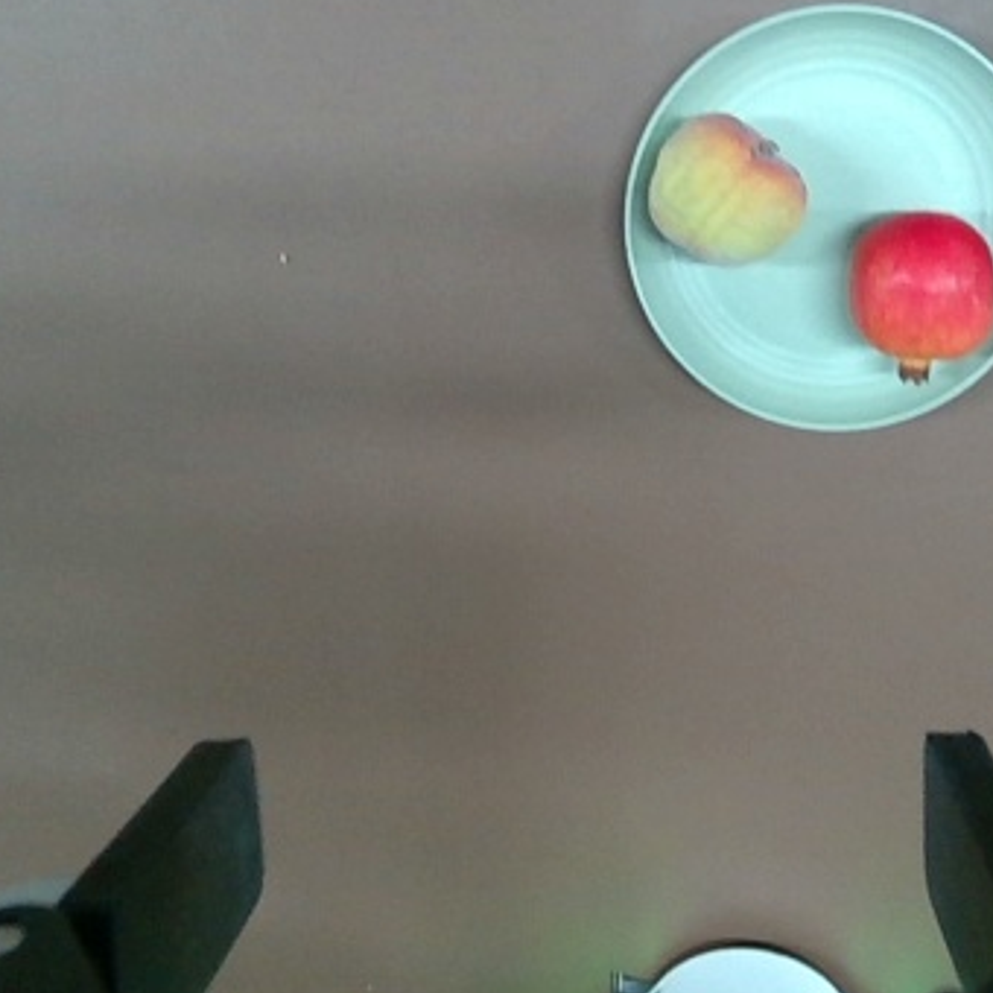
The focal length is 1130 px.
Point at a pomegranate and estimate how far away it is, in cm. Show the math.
Position in the image: (924, 273)
Endpoints: (882, 219), (966, 353)
Size in pixels = √((966 - 882)² + (353 - 219)²) = 158 px
Physical size ≈ 7.8 cm
Depth = focal length × physical size / size in pixels = 1130 × 7.8 / 158 = 55.8 cm
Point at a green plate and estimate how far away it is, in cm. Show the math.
Position in the image: (883, 106)
Endpoints: (841, 7), (841, 430)
Size in pixels = 430 - 7 = 423 px
Physical size ≈ 22.5 cm
Depth = focal length × physical size / size in pixels = 1130 × 22.5 / 423 = 60.1 cm
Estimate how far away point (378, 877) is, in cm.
75.9
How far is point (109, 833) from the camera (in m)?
0.78
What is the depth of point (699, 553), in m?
0.68
